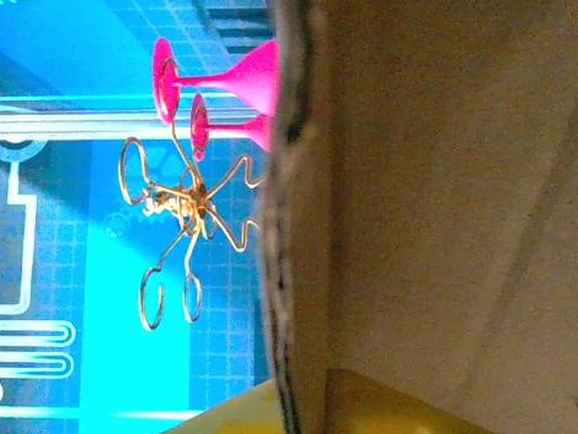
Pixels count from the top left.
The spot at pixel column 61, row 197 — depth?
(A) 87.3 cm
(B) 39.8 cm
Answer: A
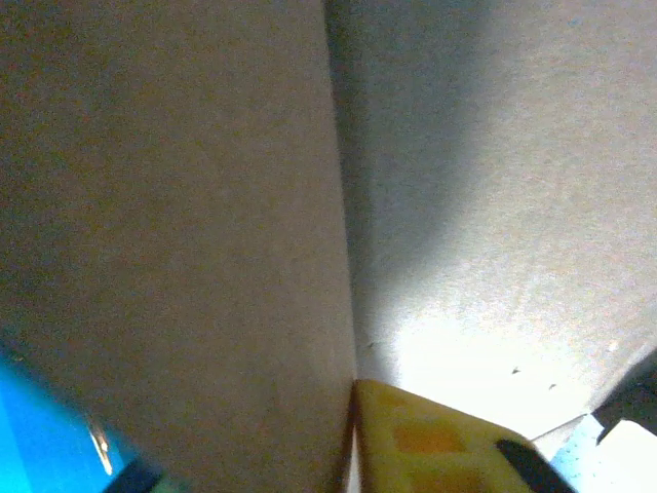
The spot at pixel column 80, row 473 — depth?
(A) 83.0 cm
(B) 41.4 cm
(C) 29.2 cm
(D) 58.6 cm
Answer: D
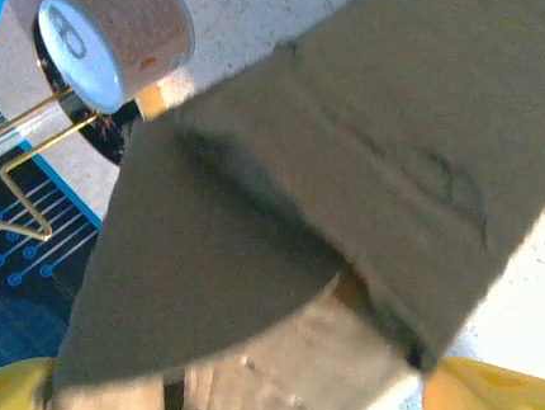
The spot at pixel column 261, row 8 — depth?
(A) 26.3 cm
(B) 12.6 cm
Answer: A
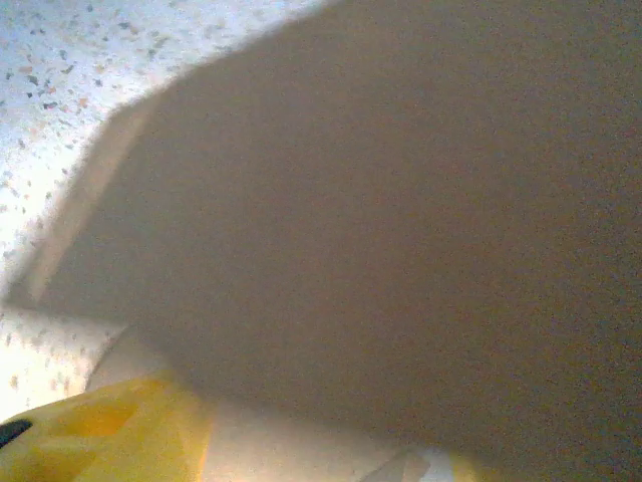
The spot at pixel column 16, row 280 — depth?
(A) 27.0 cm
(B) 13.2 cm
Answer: B
